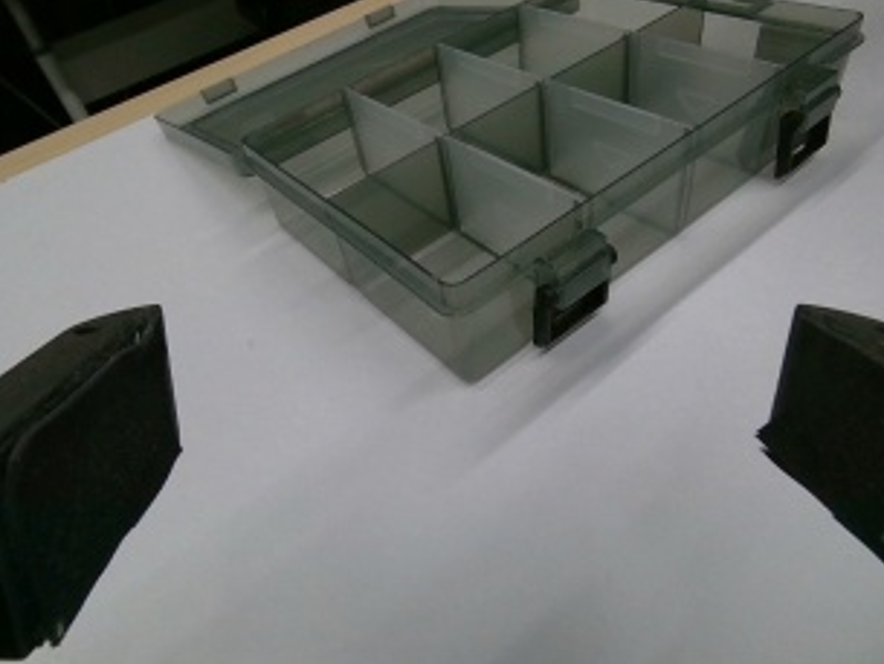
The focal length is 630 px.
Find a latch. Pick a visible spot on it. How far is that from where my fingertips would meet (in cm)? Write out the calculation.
Where the fingertips would meet: pixel (484, 339), depth ≈ 11.2 cm
Latch: pixel (575, 274), depth ≈ 17.4 cm
Forward = object depth − fingertip depth = 17.4 − 11.2 = 6.2 cm
Right of the fingertips ≈ 3.1 cm
Down from the fingertips ≈ -1.7 cm
Total distance = √(forward² + right² + down²) = √(6.2² + 3.1² + (-1.7)²) = 7.1 cm
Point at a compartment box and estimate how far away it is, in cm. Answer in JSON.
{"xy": [499, 189], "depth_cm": 20.5}
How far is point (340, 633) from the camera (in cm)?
14.5
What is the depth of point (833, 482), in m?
0.081
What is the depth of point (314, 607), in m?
0.150
